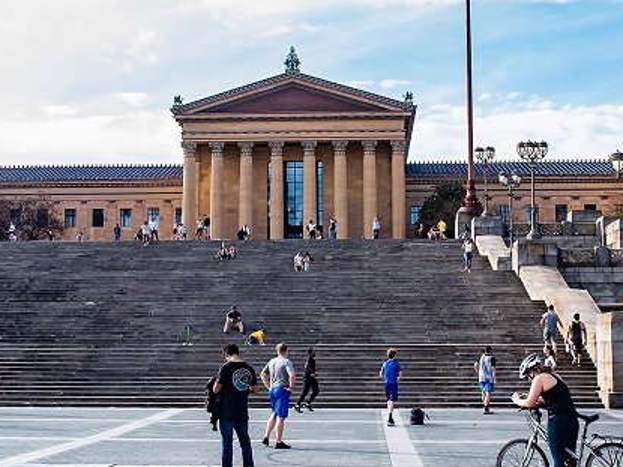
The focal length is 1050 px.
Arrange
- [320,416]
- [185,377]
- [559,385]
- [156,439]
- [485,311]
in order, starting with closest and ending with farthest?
[559,385], [156,439], [320,416], [185,377], [485,311]

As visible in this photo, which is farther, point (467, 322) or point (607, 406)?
point (467, 322)

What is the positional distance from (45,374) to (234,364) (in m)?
16.8

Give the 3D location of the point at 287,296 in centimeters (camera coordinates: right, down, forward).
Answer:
(-82, 219, 3651)

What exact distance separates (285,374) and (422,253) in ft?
91.6

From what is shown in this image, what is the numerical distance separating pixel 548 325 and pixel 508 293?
6.93m

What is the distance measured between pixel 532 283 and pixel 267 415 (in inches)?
577

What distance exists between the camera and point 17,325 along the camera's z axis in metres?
33.4

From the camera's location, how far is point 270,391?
671 inches

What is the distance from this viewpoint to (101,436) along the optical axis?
1883cm

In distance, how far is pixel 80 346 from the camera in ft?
101

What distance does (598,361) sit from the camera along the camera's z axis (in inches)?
1034

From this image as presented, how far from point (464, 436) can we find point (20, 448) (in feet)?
24.6

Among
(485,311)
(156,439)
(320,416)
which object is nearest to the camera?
(156,439)

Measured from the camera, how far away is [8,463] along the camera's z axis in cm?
1493

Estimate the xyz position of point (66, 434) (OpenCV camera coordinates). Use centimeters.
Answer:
(-436, 359, 1919)

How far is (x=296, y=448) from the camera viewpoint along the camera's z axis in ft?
55.6

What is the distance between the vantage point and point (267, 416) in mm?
22992

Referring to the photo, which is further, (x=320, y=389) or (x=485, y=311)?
(x=485, y=311)

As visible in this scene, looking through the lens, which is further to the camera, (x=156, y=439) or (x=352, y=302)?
(x=352, y=302)

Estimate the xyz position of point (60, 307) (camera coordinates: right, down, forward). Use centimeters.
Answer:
(-829, 244, 3556)

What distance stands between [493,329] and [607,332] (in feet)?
22.3

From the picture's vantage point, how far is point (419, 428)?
66.7 feet
